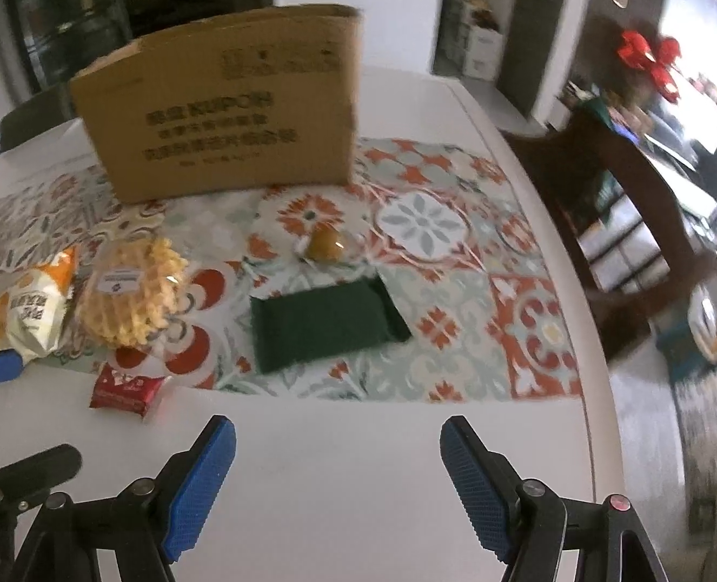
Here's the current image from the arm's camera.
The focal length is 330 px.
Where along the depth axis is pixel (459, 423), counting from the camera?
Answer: 10.0 cm.
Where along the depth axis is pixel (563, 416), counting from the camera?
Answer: 17.7 cm.
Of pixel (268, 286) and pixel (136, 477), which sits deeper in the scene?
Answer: Pixel (268, 286).
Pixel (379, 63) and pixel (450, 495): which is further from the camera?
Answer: Pixel (379, 63).
